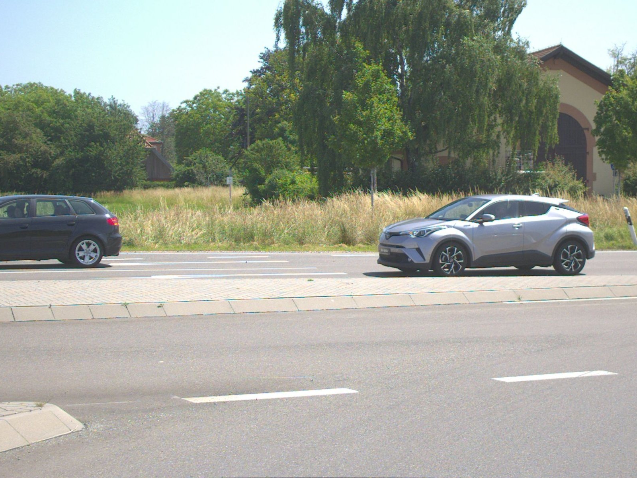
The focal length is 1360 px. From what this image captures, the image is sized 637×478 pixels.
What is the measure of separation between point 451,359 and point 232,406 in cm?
395

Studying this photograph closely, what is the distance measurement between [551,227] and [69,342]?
13.2m

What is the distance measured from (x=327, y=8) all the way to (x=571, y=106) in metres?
15.0

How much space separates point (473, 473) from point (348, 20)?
55.4m

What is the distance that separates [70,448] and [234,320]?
28.6 feet

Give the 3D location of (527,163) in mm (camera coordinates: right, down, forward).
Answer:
(10175, -3670, 66473)

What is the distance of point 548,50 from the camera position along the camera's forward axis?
2917 inches

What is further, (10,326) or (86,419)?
(10,326)

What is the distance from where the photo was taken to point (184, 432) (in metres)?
9.25

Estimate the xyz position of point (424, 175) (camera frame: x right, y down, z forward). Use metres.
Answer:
(4.87, -2.89, 62.51)

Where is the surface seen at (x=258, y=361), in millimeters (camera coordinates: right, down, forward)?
(-583, 1185, 13287)

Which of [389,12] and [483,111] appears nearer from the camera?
[389,12]

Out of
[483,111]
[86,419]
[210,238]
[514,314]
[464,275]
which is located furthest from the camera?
[483,111]

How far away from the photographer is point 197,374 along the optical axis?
12.3 metres

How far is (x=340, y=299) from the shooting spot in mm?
19208

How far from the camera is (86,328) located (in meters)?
15.9

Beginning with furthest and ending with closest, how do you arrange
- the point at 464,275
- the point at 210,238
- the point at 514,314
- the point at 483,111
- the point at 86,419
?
the point at 483,111 → the point at 210,238 → the point at 464,275 → the point at 514,314 → the point at 86,419

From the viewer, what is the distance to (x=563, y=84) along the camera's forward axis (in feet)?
210

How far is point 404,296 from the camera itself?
19.7m

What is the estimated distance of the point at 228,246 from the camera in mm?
33493

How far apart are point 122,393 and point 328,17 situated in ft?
183

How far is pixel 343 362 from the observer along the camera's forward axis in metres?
13.5
